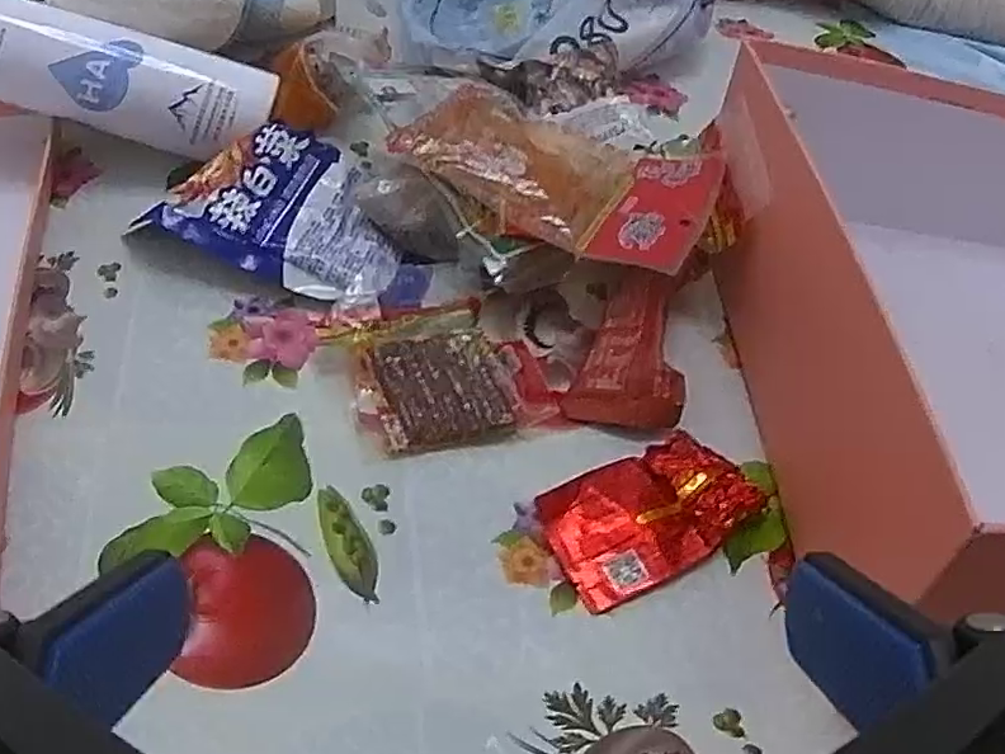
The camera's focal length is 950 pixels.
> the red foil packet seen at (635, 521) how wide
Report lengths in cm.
Something like 5.5 cm.
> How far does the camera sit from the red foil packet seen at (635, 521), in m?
Somewhere near 0.386 m.
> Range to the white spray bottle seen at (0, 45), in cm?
Looks like 44.2 cm.
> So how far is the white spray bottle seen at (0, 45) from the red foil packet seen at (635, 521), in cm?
I'd say 40.1 cm.
